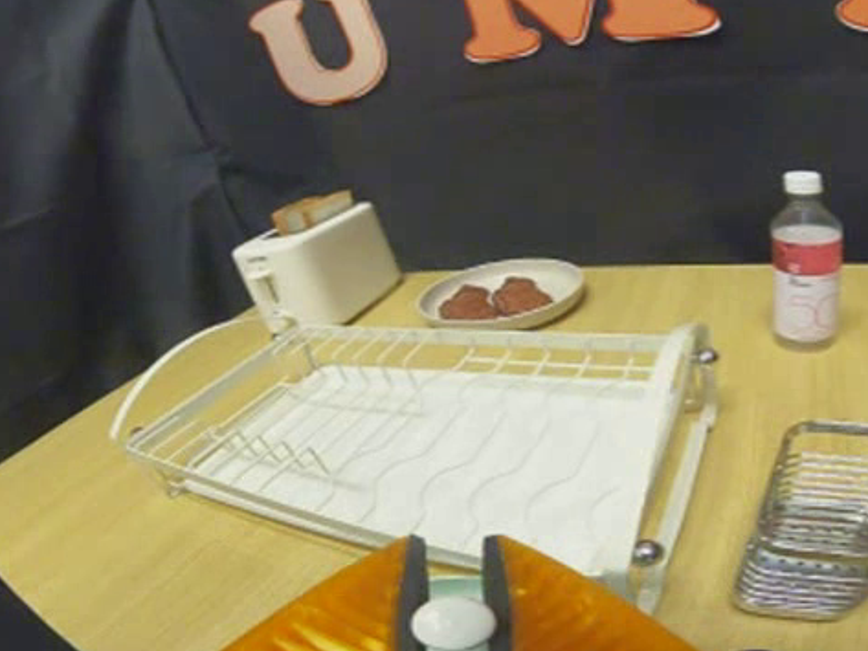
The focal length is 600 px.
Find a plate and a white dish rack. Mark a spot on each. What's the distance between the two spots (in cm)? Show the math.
Plate: at (555, 275), depth ≈ 72.3 cm
White dish rack: at (448, 437), depth ≈ 47.6 cm
Offset across the image ≈ 22.4 cm
Depth offset = 72.3 − 47.6 = 24.7 cm
Straight-line distance = √(offset across the image² + depth offset²) = √(22.4² + 24.7²) = 33.3 cm
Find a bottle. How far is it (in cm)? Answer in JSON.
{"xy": [808, 235], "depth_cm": 40.9}
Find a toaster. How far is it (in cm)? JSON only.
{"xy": [318, 272], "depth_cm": 71.6}
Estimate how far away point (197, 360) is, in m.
0.837
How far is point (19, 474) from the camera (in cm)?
60.9
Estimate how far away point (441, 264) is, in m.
0.946
